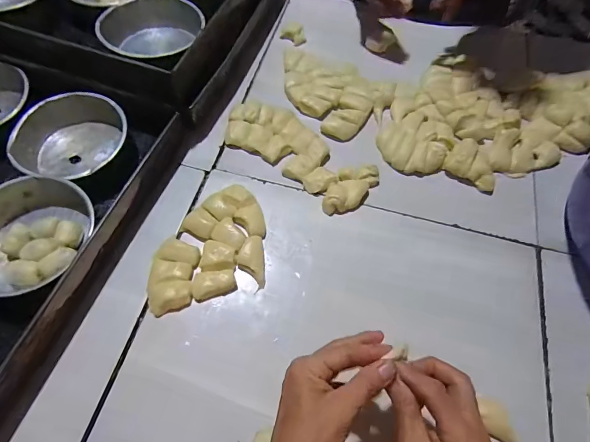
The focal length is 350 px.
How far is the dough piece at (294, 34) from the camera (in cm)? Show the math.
Edge pixels: (282, 28), (306, 41)
Physical span ≈ 5.3 cm
Span in pixels = √((306 − 282)² + (41 − 28)²) = 27 px
Distance from the camera = focal length × physical span ÷ span in pixels = 350 × 5.3 ÷ 27 = 68.7 cm
